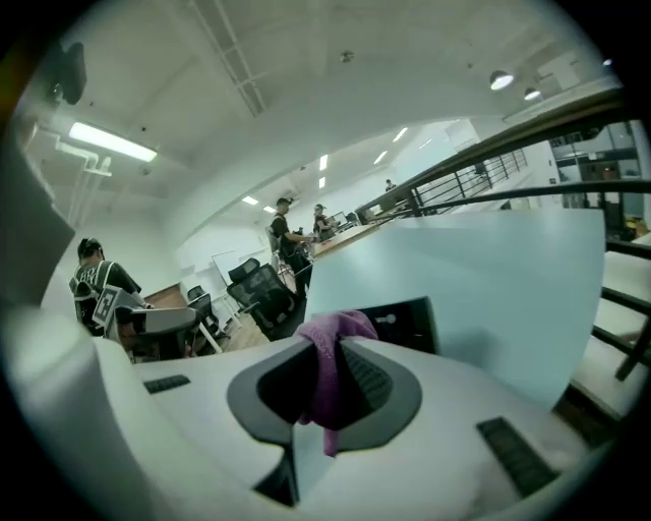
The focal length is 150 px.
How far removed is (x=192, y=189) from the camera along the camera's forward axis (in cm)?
218.1

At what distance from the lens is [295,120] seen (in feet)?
6.825

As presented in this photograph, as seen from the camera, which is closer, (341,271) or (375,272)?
(375,272)

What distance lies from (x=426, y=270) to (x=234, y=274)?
152.7 cm

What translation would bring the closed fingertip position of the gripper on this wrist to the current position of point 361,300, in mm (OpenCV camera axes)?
(97, 62, 277)

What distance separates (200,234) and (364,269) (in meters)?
4.481

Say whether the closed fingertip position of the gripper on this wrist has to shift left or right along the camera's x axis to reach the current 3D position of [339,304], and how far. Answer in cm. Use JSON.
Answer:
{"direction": "right", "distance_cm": 4.2}

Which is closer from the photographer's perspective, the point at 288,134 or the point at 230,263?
the point at 288,134

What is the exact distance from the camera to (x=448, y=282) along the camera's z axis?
27.1 cm

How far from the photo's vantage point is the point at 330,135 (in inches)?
87.45

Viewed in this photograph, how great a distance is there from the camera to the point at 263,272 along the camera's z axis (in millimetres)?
1513

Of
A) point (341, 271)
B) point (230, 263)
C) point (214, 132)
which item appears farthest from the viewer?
point (230, 263)

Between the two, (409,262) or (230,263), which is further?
(230,263)

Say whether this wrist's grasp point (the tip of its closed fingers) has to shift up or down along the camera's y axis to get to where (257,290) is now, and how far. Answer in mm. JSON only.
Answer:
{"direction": "down", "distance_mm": 272}

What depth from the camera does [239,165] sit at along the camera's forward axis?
2185 millimetres

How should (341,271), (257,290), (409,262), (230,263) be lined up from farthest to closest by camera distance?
(230,263) → (257,290) → (341,271) → (409,262)

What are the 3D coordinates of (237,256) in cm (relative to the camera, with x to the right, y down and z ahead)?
(-291.6, 1.8, 459.2)

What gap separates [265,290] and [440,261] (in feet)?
4.618

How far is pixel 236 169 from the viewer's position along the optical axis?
86.43 inches

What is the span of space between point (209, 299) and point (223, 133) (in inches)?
117.64

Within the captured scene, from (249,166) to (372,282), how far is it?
278.0 cm

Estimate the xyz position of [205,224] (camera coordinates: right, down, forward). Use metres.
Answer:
(-2.332, -0.618, 2.478)

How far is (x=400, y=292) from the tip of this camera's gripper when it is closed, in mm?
291

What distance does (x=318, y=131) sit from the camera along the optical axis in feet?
7.148

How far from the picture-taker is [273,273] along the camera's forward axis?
1547 mm

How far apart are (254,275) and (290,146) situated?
2172mm

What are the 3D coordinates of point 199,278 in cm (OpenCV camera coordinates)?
(-286.5, 49.6, 286.2)
